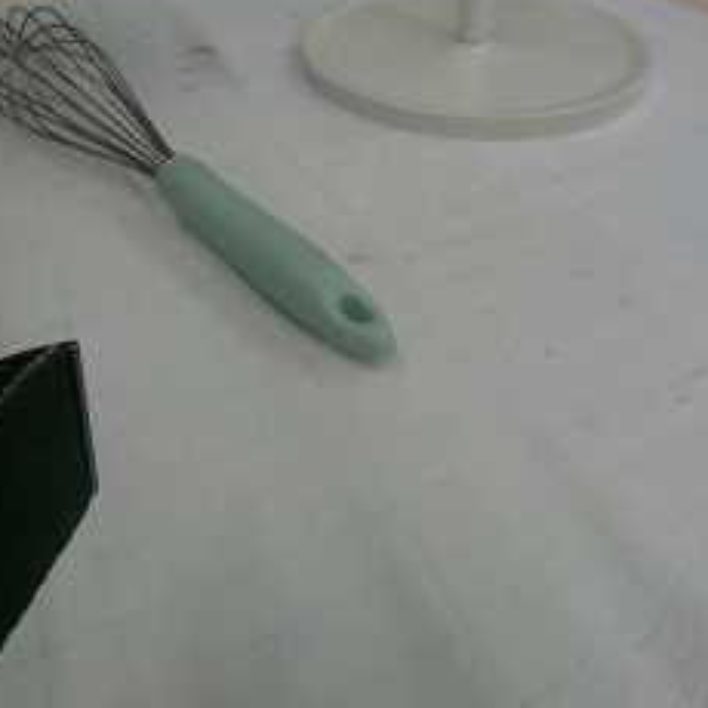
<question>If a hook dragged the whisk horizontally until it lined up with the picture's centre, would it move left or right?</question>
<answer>right</answer>
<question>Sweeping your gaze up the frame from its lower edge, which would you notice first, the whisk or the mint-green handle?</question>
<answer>the mint-green handle</answer>
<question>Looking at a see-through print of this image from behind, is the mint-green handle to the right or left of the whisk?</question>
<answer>left</answer>
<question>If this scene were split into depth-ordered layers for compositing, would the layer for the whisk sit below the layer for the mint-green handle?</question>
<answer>yes</answer>
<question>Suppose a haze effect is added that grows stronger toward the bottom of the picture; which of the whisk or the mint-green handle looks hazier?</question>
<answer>the mint-green handle</answer>
